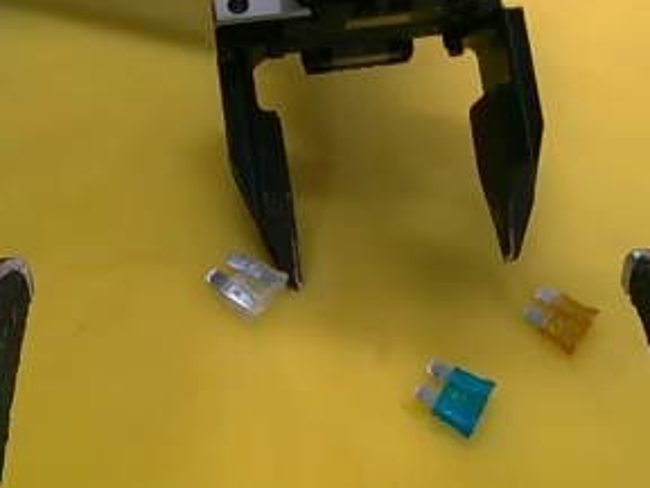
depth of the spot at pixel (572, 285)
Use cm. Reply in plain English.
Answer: Somewhere near 28.4 cm.
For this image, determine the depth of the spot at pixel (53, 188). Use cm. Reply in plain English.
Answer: I'd say 26.0 cm.
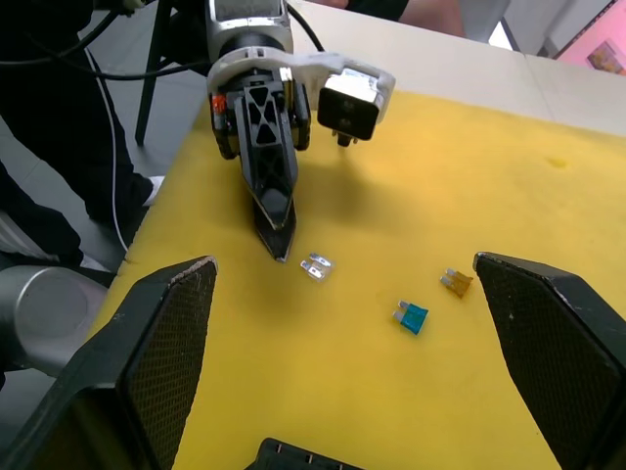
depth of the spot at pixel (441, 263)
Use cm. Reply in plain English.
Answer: Somewhere near 27.3 cm.
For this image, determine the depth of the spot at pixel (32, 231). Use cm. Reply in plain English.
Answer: I'd say 82.9 cm.
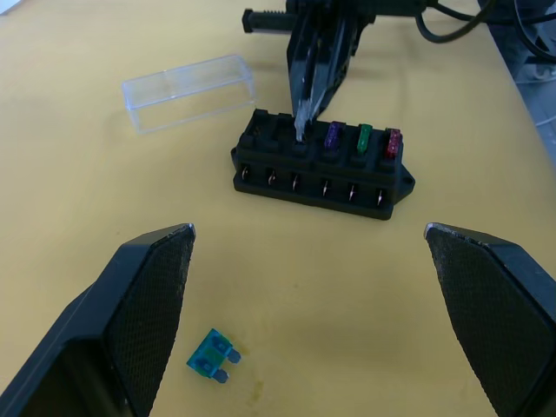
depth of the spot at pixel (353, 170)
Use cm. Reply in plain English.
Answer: Somewhere near 18.1 cm.
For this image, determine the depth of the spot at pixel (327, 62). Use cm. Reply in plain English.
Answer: I'd say 19.1 cm.
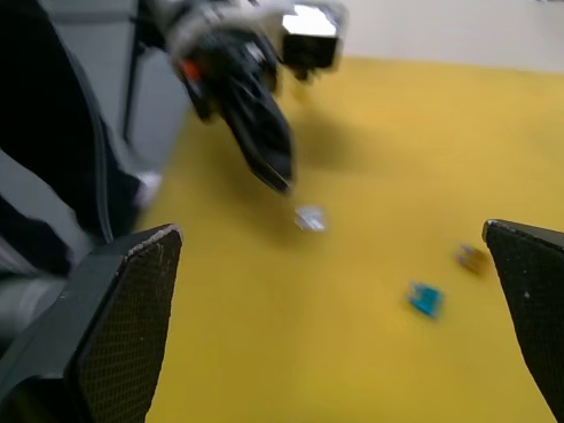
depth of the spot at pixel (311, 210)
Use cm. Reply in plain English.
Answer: Somewhere near 30.6 cm.
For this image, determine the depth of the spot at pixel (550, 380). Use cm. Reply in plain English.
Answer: I'd say 7.9 cm.
